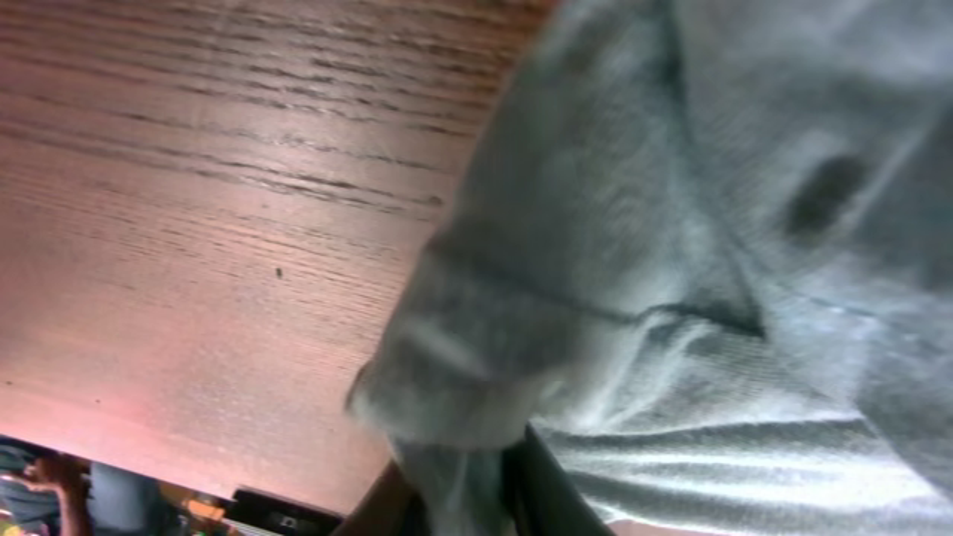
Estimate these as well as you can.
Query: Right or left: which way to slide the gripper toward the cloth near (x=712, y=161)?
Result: right
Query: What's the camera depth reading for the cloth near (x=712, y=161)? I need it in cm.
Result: 6.4 cm
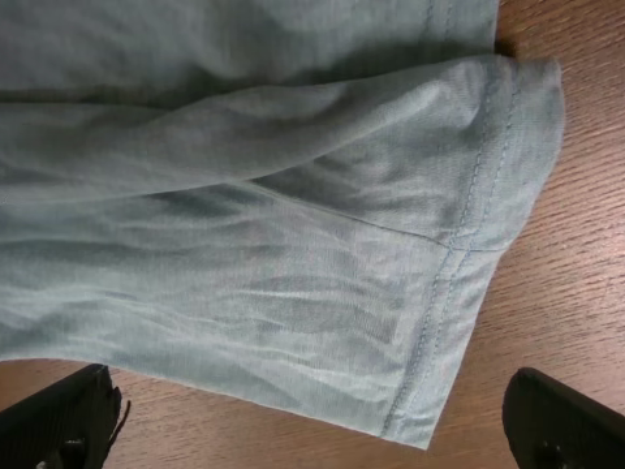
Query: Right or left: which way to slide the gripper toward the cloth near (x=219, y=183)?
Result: left
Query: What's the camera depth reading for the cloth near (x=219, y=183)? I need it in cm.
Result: 15.8 cm
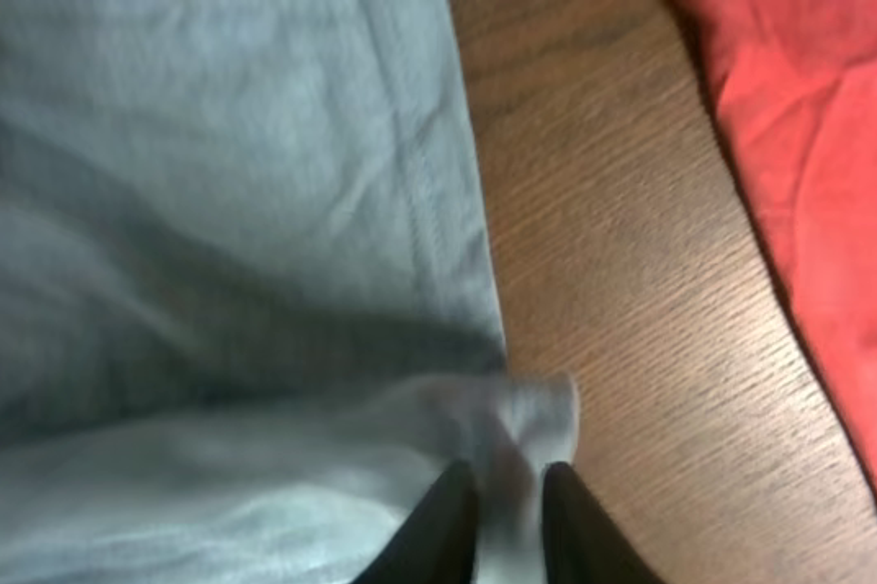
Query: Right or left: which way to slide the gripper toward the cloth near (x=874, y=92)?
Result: right
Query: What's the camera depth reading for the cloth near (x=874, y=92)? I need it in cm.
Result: 14.9 cm
